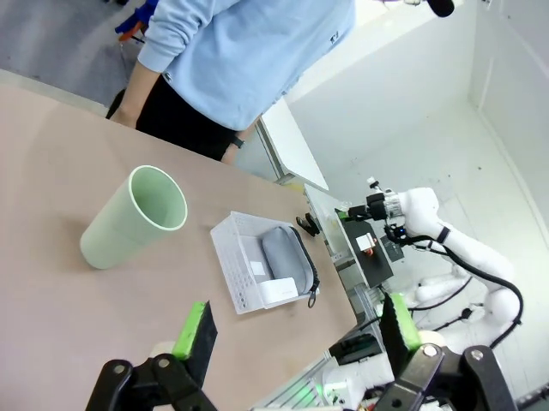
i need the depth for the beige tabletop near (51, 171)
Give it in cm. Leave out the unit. 38.9
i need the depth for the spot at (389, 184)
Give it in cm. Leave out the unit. 331.2
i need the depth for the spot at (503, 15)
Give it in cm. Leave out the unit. 166.2
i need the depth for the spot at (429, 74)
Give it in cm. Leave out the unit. 239.2
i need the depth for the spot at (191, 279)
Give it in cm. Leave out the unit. 55.5
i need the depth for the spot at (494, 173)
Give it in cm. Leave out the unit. 269.8
